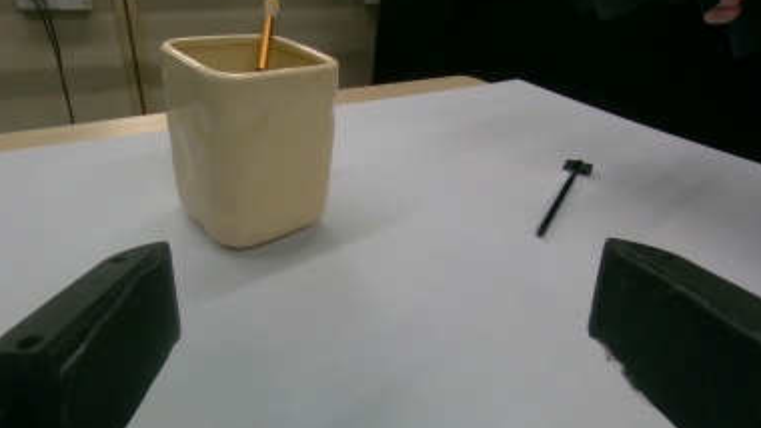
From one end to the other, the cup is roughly 14 cm.
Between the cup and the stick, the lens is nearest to the cup.
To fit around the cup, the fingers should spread 10 cm.
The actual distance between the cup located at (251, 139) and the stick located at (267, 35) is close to 9 cm.
